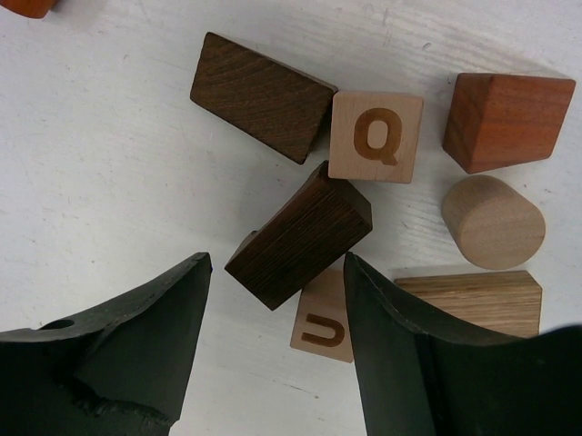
If the image is rotated 180 degrees, which side of the tan block at (473, 301) does the dark wedge end up on: left or right? Return JSON.
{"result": "right"}
Two claims: the tan cylinder at (493, 220) is to the left of the dark wedge, or the tan cylinder at (493, 220) is to the right of the dark wedge, from the camera's view. Which direction appears in the false claim: left or right? Return JSON.
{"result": "left"}
Which way in the image would the dark brown block at (299, 233) need to slide to cover the tan cylinder at (493, 220), left or right? Return JSON.
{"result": "right"}
Would shifting the gripper to the left, as the camera sees it, shrink its sideways misalignment with the tan block at (473, 301)? Return JSON.
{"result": "no"}
